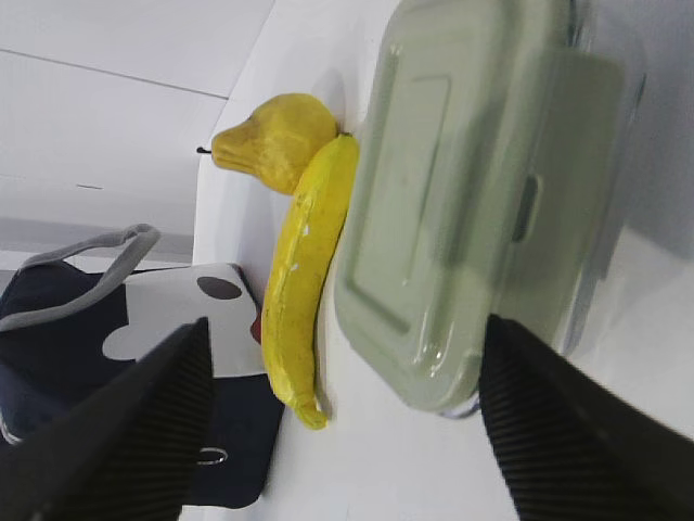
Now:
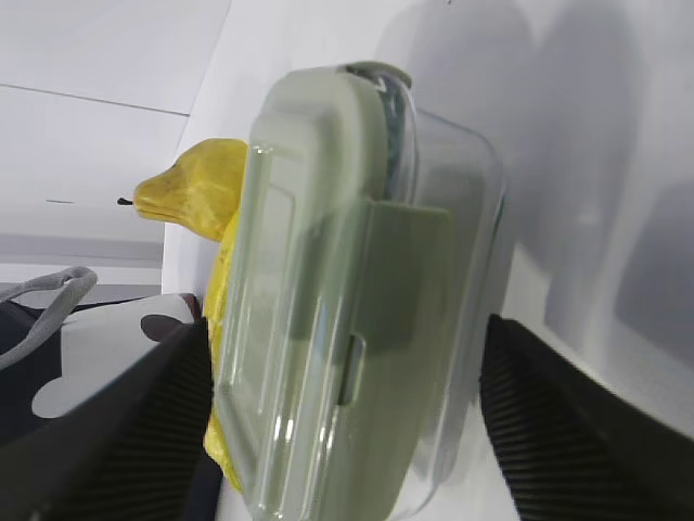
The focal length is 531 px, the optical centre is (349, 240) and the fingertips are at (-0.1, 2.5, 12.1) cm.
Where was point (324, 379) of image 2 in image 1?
[501, 218]
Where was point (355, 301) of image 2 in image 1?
[536, 142]
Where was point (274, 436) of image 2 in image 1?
[438, 286]
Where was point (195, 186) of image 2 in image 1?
[273, 135]
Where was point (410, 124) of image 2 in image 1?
out of view
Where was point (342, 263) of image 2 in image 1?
[524, 109]
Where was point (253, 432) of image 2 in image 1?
[396, 304]
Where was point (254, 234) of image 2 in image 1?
[386, 132]
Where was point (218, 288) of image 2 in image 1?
[293, 233]
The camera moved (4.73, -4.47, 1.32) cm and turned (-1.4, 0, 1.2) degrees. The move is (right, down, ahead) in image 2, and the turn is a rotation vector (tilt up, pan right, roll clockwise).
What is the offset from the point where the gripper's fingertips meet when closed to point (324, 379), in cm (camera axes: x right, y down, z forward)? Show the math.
Same point in image 1: (501, 218)
Lens distortion: small
Without the rotation = (501, 218) rotated by (1.4, 0, -1.2) degrees = (501, 202)
Parallax in x = 501 − 324 = 177 px
Pixels from centre = 501 − 349 = 152 px
Depth = (focal length × move right − pixels from centre × move ahead) ÷ parallax = (531 × 4.73 − 152 × 1.32) ÷ 177 = (2511.63 − 200.64) ÷ 177 = 2310.99 ÷ 177 = 13.1 cm
Right of the camera = (x − centre x) × depth ÷ focal length = (324 − 349) × 13.1 ÷ 531 = -0.6 cm
Down from the camera = (y − centre y) × depth ÷ focal length = (379 − 240) × 13.1 ÷ 531 = 3.4 cm
From the fingertips = (right, down, depth) − fingertips = (-0.6, 3.4, 13.1) − (-0.1, 2.5, 12.1) = (-0.5, 0.9, 1.0) cm
Between the fingers? maybe
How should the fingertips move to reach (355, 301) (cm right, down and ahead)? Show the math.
Same point in image 1: (536, 142)
Lens distortion: small
Without the rotation = (536, 142) rotated by (1.4, 0, -1.2) degrees = (535, 125)
Parallax in x = 535 − 355 = 180 px
Pixels from centre = 535 − 349 = 186 px
Depth = (focal length × move right − pixels from centre × move ahead) ÷ parallax = (531 × 4.73 − 186 × 1.32) ÷ 180 = (2511.63 − 245.52) ÷ 180 = 2266.11 ÷ 180 = 12.6 cm
Right of the camera = (x − centre x) × depth ÷ focal length = (355 − 349) × 12.6 ÷ 531 = 0.1 cm
Down from the camera = (y − centre y) × depth ÷ focal length = (301 − 240) × 12.6 ÷ 531 = 1.4 cm
From the fingertips = (right, down, depth) − fingertips = (0.1, 1.4, 12.6) − (-0.1, 2.5, 12.1) = (0.2, -1.1, 0.5) cm
Between the fingers? maybe
